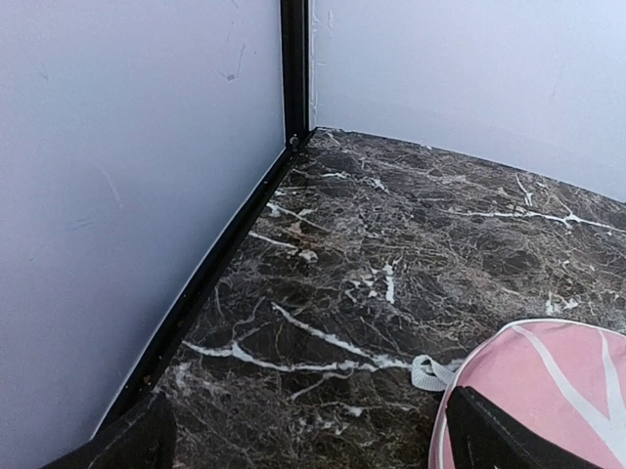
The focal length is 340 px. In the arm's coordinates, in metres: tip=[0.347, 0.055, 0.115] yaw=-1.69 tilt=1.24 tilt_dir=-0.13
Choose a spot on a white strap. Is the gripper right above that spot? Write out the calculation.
White strap: at (431, 376)
Going straight down, the gripper lands at: (307, 462)
Gap right in the image ≈ 0.084 m
Gap up in the image ≈ 0.050 m
Image right, in the arm's axes = (cos(yaw), sin(yaw)) = (cos(-1.69), sin(-1.69)) = (-0.119, -0.993)
Image up, in the arm's axes = (-sin(yaw), cos(yaw)) = (0.993, -0.119)
Move = gap right × image right + gap up × image up = 0.084 × (-0.119, -0.993) + 0.050 × (0.993, -0.119) = (0.040, -0.089) m
Target = tip + move = (0.347, 0.055) + (0.040, -0.089) = (0.387, -0.034) m
Length of the move = √(0.040² + (-0.089)²) = 0.098 m
Lined up (within 0.02 m)? 0.098 ≥ 0.02, so no
